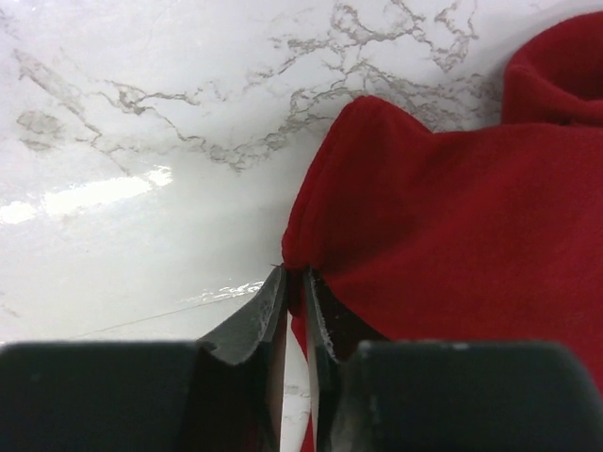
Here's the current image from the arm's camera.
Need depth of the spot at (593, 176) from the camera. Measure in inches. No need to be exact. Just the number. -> 5
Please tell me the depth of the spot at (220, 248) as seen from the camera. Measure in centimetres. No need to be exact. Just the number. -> 14
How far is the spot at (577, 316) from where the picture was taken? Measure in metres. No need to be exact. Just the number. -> 0.16
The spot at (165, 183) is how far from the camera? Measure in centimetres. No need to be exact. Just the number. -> 13
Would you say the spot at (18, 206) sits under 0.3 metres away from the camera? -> Yes.
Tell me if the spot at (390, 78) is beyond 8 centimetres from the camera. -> Yes.
